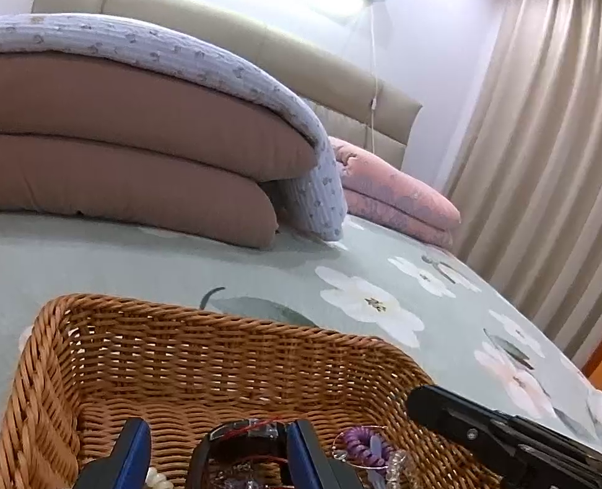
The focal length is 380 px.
how much farther is pixel <419, 61> compared to pixel <303, 48>
Answer:
41 centimeters.
From the camera's viewpoint, is pixel <174, 103> closer in than pixel <139, 277>?
Answer:
No.
Pixel <57, 404> — depth?
Answer:
15 centimeters.
Estimate the distance from the camera to pixel <403, 53>.
Answer:
195 centimeters.
Pixel <360, 62> is how far from the camera?
Answer:
188 centimeters.
